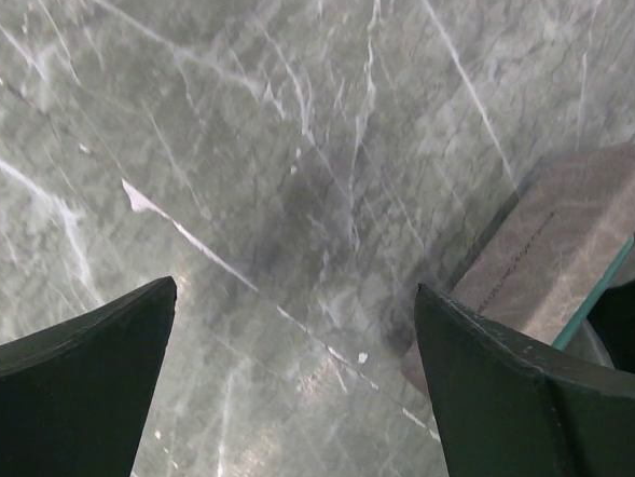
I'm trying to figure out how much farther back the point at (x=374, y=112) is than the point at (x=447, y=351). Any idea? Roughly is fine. 146 mm more distance.
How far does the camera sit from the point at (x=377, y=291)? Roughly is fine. The point at (x=377, y=291) sits about 260 mm away.
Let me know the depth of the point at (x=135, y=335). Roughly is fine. It's roughly 115 mm from the lens.
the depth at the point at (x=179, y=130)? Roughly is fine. About 242 mm from the camera.
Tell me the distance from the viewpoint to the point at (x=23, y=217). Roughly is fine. About 230 mm.
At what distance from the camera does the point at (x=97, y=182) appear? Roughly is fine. Its depth is about 236 mm.
